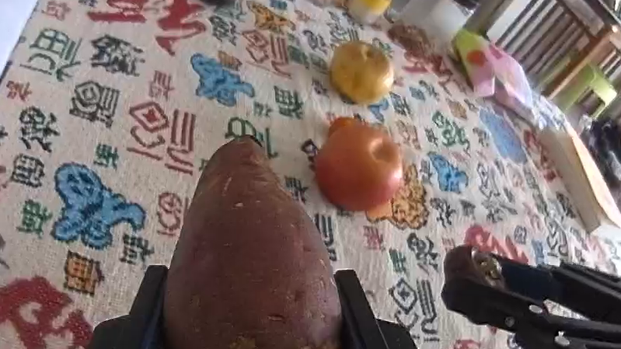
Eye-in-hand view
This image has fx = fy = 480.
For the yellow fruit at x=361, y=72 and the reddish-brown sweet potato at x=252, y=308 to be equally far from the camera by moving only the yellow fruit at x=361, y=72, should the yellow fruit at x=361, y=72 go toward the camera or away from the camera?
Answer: toward the camera
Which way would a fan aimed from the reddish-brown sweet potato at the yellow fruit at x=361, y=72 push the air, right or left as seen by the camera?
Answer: right
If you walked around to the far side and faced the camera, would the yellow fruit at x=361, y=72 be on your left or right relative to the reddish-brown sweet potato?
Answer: left
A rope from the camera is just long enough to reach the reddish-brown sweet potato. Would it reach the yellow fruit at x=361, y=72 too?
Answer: no
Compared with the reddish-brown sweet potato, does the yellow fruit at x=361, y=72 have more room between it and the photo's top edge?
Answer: no
